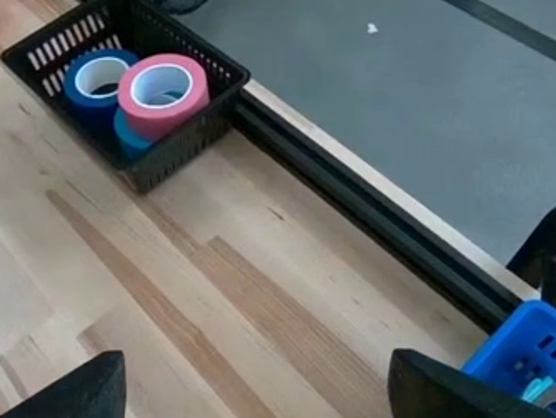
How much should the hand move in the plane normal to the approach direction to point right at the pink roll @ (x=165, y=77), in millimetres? 45 mm to the left; 55 mm up
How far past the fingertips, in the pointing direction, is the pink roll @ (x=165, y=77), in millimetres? 307 mm
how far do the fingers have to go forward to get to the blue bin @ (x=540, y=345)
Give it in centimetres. 14.4 cm
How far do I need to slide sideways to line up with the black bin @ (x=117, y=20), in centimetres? 8.9 cm to the left
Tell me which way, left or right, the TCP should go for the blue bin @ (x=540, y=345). right
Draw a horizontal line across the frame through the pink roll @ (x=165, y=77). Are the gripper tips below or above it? below
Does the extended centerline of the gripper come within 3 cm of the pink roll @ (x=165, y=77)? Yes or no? no
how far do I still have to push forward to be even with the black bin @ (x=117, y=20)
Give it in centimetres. 37.8 cm
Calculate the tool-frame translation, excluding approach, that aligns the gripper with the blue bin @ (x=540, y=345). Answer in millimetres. 153 mm to the right; 70 mm down
